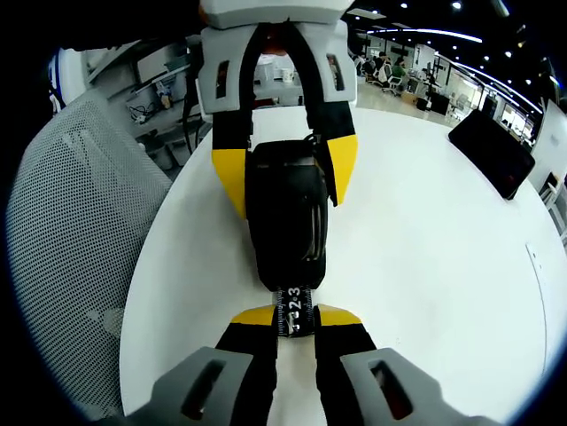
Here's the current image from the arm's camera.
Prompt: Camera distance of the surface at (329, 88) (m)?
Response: 0.091

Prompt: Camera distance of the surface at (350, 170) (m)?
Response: 0.114

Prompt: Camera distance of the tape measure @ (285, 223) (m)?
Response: 0.095

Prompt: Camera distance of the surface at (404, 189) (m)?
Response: 0.202

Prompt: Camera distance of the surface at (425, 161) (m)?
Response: 0.246

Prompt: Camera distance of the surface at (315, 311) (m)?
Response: 0.102

